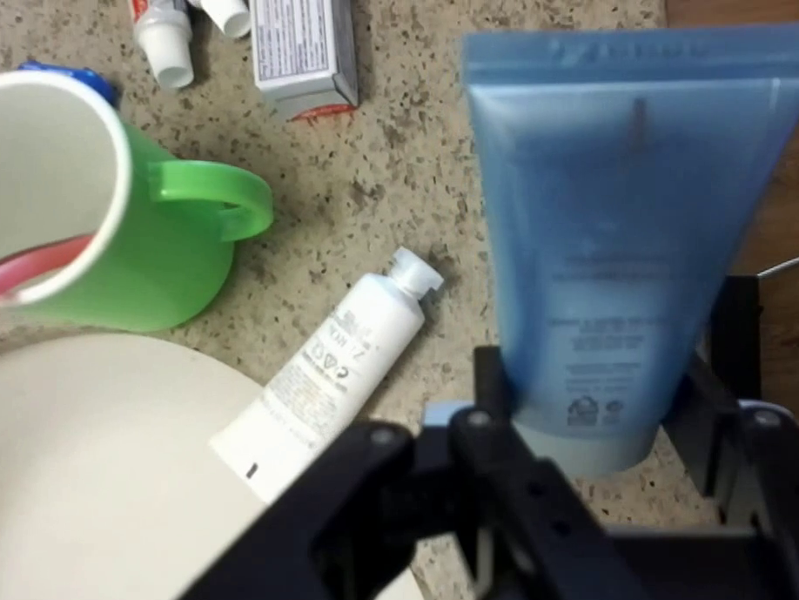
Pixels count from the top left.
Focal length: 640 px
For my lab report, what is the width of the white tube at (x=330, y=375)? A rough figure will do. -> 3 centimetres.
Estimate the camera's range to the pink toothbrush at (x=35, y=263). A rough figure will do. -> 20 centimetres.
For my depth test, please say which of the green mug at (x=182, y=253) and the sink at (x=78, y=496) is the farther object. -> The sink.
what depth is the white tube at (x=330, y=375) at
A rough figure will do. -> 24 centimetres.
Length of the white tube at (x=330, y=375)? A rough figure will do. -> 11 centimetres.
